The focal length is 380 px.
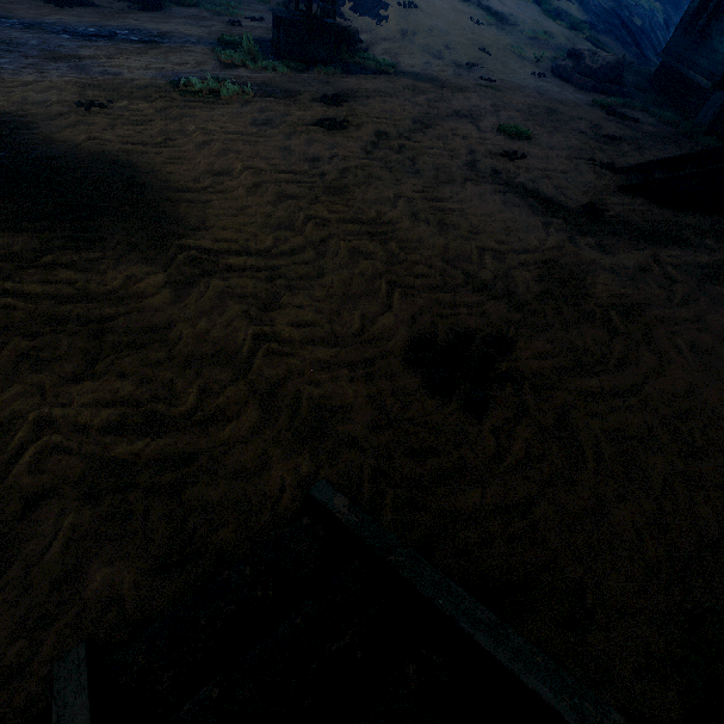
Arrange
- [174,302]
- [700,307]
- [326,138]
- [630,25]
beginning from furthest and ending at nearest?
[630,25], [326,138], [700,307], [174,302]

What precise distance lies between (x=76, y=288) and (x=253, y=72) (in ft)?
24.9

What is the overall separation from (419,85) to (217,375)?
33.2 ft

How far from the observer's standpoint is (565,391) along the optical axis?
285 cm

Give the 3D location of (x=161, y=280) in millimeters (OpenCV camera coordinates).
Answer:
(-1677, -682, 3150)

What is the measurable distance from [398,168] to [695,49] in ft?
49.8

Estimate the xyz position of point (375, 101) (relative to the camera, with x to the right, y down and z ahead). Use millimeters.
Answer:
(255, -5330, 7709)

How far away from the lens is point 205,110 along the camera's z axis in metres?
5.98

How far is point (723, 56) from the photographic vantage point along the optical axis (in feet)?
35.9

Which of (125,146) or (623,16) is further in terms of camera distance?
(623,16)

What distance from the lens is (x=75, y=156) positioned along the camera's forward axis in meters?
4.40

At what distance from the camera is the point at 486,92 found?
33.6 ft

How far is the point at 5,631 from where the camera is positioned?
159cm

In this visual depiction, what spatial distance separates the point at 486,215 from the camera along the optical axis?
5.01m

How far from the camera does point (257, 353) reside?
279 cm

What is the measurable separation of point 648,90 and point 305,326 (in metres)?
19.6

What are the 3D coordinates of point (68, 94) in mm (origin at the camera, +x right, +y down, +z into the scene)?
(-4393, -4001, 5573)

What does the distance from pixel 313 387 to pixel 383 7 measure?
18.8 metres

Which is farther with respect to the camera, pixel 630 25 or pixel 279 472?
pixel 630 25

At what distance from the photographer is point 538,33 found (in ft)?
55.0

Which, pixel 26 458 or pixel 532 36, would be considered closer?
pixel 26 458

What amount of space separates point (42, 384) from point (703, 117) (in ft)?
52.5

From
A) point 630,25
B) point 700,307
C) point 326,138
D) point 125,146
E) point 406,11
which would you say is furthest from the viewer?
point 630,25
